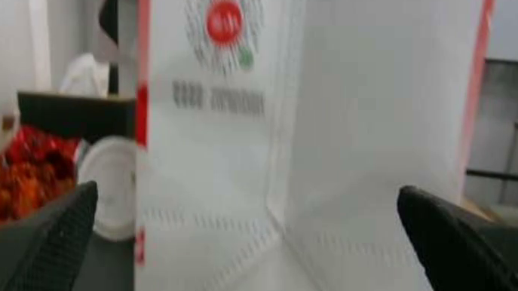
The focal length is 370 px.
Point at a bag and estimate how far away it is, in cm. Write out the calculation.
Location: (310, 71)
Edges: (137, 161), (463, 165)
Size in the image = √((463 - 137)² + (165 - 161)²) = 326 px
Actual size ≈ 18.0 cm
Depth = focal length · actual size / size in the image = 370 · 18.0 / 326 = 20.4 cm
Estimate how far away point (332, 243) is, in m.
0.212
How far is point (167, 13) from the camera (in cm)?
20.3
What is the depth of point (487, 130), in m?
2.689
